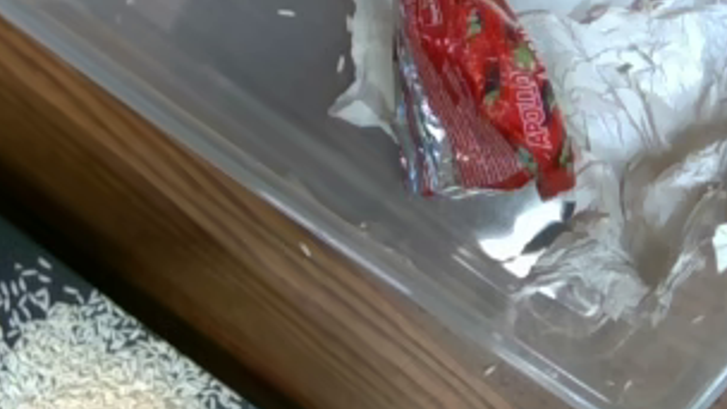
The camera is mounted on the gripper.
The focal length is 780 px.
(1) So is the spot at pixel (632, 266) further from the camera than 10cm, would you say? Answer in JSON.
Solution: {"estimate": true}
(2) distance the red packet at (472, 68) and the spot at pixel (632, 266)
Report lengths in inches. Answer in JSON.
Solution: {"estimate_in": 4}
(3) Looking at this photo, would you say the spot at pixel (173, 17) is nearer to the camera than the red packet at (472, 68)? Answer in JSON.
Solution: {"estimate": false}
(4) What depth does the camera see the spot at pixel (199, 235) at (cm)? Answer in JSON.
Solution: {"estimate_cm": 35}
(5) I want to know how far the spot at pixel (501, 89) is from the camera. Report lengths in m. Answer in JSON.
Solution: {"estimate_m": 0.28}
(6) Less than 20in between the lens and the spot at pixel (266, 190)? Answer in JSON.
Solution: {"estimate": true}
